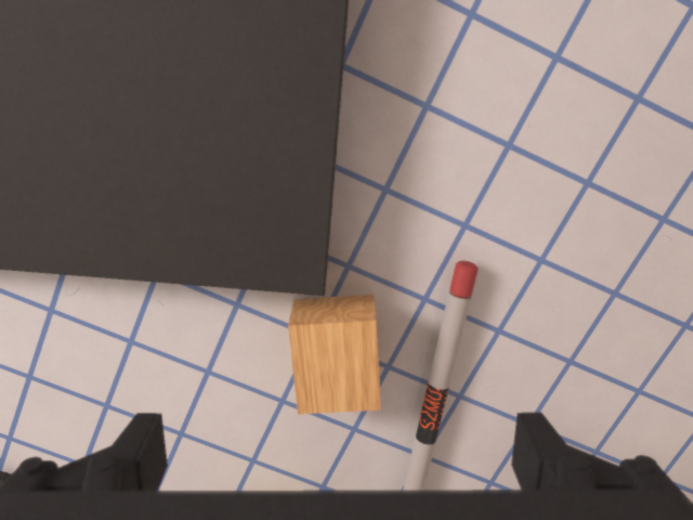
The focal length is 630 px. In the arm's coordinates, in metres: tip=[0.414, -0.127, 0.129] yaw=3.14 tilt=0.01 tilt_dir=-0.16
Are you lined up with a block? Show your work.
Block: pixel (335, 354)
Going straight down, the gripper lands at: (342, 327)
Gap right in the image ≈ -0.003 m
Gap up in the image ≈ -0.011 m
Image right, in the arm's axes = (cos(yaw), sin(yaw)) = (cos(3.14), sin(3.14)) = (-1.000, 0.002)
Image up, in the arm's axes = (-sin(yaw), cos(yaw)) = (-0.002, -1.000)
Move = gap right × image right + gap up × image up = -0.003 × (-1.000, 0.002) + (-0.011) × (-0.002, -1.000) = (0.003, 0.011) m
Goal = tip + move = (0.414, -0.127) + (0.003, 0.011) = (0.417, -0.116) m
Distance to move = √(0.003² + 0.011²) = 0.011 m
Lined up (within 0.02 m)? 0.011 < 0.02, so yes
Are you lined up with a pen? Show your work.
Pen: pixel (441, 373)
Going straight down, the gripper lands at: (342, 327)
Gap right in the image ≈ 0.038 m
Gap up in the image ≈ -0.027 m
Image right, in the arm's axes = (cos(yaw), sin(yaw)) = (cos(3.14), sin(3.14)) = (-1.000, 0.002)
Image up, in the arm's axes = (-sin(yaw), cos(yaw)) = (-0.002, -1.000)
Move = gap right × image right + gap up × image up = 0.038 × (-1.000, 0.002) + (-0.027) × (-0.002, -1.000) = (-0.038, 0.027) m
Goal = tip + move = (0.414, -0.127) + (-0.038, 0.027) = (0.376, -0.100) m
Distance to move = √((-0.038)² + 0.027²) = 0.047 m
Lined up (within 0.02 m)? 0.047 ≥ 0.02, so no
